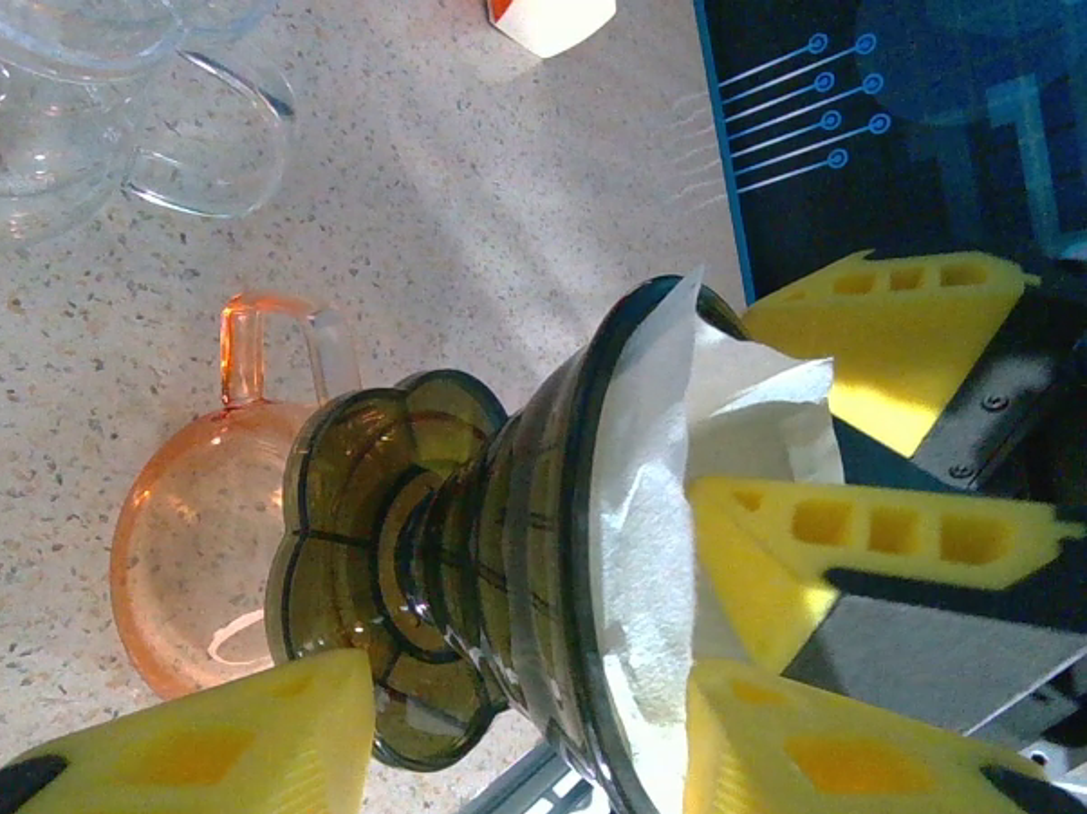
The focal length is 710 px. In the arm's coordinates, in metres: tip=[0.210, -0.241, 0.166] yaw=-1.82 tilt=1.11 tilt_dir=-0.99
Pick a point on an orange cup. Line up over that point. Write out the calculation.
Orange cup: pixel (203, 542)
Where the gripper would land: (49, 647)
Gap right in the picture ≈ 0.037 m
Gap up in the picture ≈ 0.030 m
Picture right, in the arm's axes = (cos(yaw), sin(yaw)) = (cos(-1.82), sin(-1.82)) = (-0.247, -0.969)
Picture up, in the arm's axes = (-sin(yaw), cos(yaw)) = (0.969, -0.247)
Move = gap right * picture right + gap up * picture up = 0.037 * (-0.247, -0.969) + 0.030 * (0.969, -0.247) = (0.020, -0.043) m
New position = tip + move = (0.210, -0.241) + (0.020, -0.043) = (0.230, -0.284) m
Distance to move = sqrt(0.020^2 + (-0.043)^2) = 0.047 m
Lined up before the move (within 0.02 m)? 0.047 >= 0.02, so no
